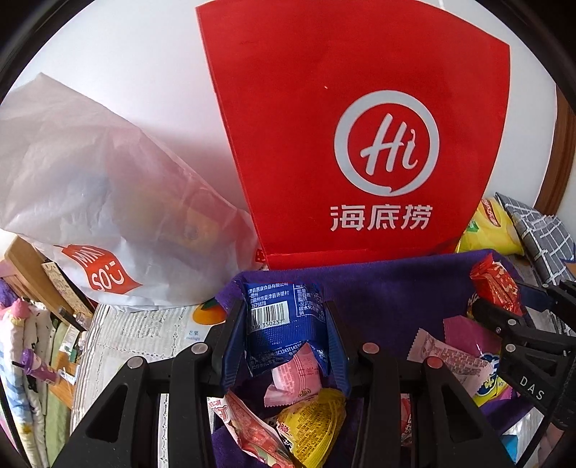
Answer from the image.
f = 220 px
The camera's distance to pixel (323, 109) comes out to 4.6 inches.
distance from pixel (323, 260) to pixel (274, 184) is roughly 3.7 inches
From the camera's viewpoint, the closer of pixel (274, 184) and pixel (184, 285) is pixel (274, 184).
Pixel (363, 382) lies at a distance from pixel (323, 109) of about 5.7 inches.
Measured from the camera, pixel (323, 260) is 8.6 inches away.
